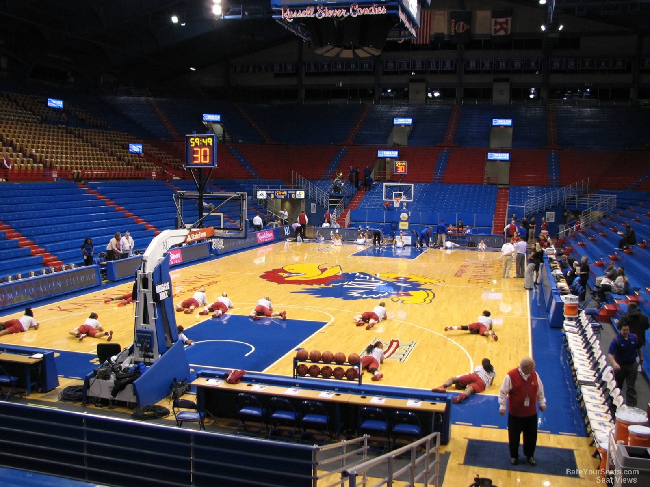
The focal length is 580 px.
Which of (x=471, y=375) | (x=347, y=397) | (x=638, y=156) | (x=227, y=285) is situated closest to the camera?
(x=347, y=397)

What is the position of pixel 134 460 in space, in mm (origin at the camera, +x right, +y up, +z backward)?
(-2492, -2843, -7609)

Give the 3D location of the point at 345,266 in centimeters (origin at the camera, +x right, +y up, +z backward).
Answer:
(95, -106, -2680)

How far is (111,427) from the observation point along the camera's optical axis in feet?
25.1

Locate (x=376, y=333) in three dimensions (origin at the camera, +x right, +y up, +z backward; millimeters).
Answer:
(1407, -2455, -15789)

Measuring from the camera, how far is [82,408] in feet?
35.0

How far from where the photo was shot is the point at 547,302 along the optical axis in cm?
1897

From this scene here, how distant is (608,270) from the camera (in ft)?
60.6

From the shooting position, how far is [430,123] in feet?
165

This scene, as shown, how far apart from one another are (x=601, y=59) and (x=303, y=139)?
2554 centimetres

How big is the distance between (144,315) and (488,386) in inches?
281

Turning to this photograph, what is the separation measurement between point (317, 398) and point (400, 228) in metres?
26.7

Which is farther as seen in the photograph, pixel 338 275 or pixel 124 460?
pixel 338 275

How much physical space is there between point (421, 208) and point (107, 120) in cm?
2342

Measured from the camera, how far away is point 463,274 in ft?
82.8

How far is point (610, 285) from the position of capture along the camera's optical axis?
1752cm

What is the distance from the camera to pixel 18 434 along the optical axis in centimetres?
802

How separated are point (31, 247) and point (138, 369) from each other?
14.9 meters

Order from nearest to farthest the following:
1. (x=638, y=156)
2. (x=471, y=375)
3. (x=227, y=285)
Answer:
(x=471, y=375), (x=227, y=285), (x=638, y=156)

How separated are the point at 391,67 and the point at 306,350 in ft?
141

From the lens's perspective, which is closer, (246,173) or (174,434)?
(174,434)

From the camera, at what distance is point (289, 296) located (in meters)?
20.5

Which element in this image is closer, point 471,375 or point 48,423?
point 48,423
